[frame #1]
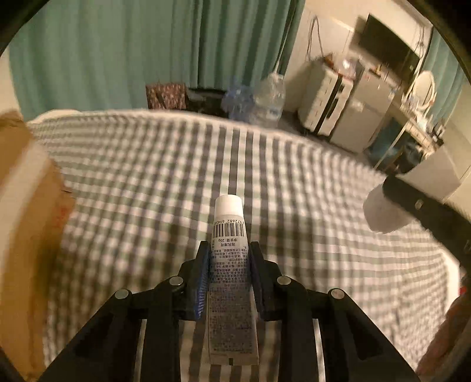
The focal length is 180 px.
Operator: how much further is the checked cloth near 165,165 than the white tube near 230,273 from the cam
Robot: 92mm.
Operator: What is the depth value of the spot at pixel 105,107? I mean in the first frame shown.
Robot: 618mm.
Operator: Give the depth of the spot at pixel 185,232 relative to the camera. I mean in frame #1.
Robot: 157mm.
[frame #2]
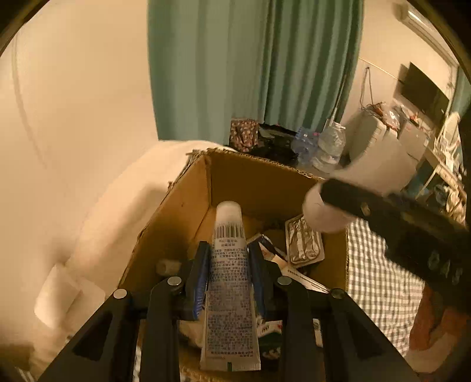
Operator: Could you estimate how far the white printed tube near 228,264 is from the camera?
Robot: 103mm.
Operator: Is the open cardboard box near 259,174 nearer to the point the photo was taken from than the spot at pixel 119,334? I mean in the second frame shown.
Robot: No.
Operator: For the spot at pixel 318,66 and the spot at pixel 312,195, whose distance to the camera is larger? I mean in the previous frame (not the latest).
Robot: The spot at pixel 318,66.
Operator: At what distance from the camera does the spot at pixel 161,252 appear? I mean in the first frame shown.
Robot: 145mm.
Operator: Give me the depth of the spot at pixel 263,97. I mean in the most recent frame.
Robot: 1655mm.
